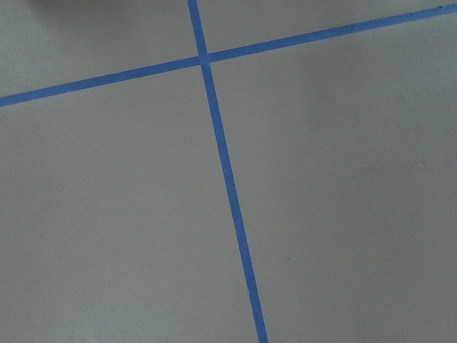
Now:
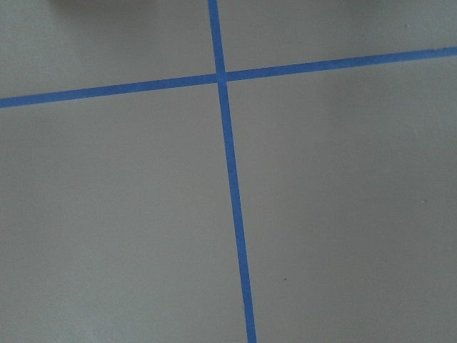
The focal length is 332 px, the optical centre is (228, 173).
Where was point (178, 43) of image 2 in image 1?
[158, 30]
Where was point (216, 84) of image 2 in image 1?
[199, 66]
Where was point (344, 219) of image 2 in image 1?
[343, 190]
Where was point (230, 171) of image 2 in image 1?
[221, 152]
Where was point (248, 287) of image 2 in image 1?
[251, 271]
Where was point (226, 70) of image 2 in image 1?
[208, 51]
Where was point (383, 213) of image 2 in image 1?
[382, 180]
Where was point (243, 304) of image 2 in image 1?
[247, 289]
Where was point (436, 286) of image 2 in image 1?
[447, 252]
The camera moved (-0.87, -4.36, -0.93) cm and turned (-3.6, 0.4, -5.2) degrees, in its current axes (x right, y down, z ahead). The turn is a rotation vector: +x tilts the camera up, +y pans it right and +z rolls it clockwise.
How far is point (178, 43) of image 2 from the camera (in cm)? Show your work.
Match in image 1: (158, 30)
Lens distortion: small
Without the rotation = (158, 30) rotated by (3.6, -0.4, 5.2) degrees = (168, -2)
Shift in y = -2 − 43 = -45 px
Pixels from centre = -2 − 173 = -175 px
Depth = (focal length × move down − pixels from centre × move ahead) / shift = (332 × (-4.36) − (-175) × (-0.93)) / (-45) = (-1447.52 − 162.75) / (-45) = -1610.27 / (-45) = 35.8 cm
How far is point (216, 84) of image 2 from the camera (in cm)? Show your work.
Match in image 1: (199, 66)
Lens distortion: small
Without the rotation = (199, 66) rotated by (3.6, -0.4, 5.2) degrees = (207, 40)
Shift in y = 40 − 84 = -44 px
Pixels from centre = 40 − 173 = -133 px
Depth = (focal length × move down − pixels from centre × move ahead) / shift = (332 × (-4.36) − (-133) × (-0.93)) / (-44) = (-1447.52 − 123.69) / (-44) = -1571.21 / (-44) = 35.7 cm
